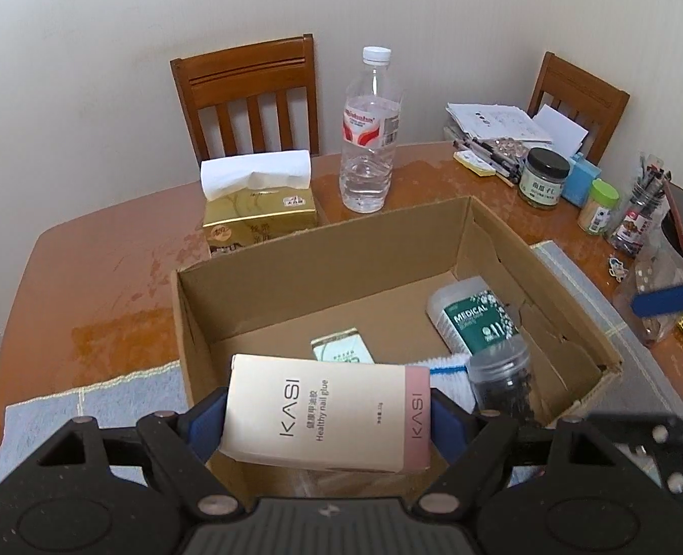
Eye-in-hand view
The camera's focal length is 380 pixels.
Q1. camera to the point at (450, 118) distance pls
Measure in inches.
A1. 45.0 inches.

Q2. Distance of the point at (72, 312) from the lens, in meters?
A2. 0.388 meters.

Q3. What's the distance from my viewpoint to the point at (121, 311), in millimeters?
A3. 390 millimeters.

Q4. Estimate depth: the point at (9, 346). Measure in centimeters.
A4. 34.5 centimeters.

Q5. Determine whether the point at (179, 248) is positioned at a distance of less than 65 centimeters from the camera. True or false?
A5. True.

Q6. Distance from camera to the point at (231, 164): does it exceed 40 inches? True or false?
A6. False.

